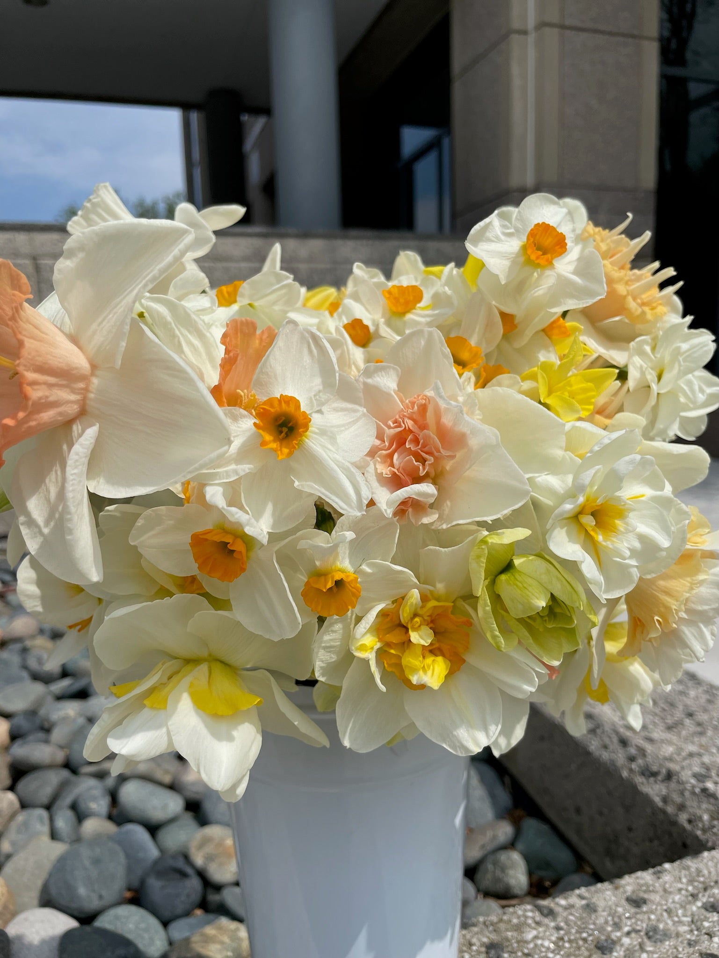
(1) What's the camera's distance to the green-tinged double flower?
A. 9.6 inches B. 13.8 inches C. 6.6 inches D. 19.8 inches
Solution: B.
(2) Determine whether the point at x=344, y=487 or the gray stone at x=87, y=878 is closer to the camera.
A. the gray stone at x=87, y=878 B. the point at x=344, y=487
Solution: B.
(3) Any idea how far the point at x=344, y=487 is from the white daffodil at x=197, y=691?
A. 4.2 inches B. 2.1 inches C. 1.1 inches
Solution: A.
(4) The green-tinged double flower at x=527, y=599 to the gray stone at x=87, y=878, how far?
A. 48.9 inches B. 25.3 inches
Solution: B.
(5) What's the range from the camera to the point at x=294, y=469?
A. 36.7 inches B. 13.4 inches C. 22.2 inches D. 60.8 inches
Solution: B.
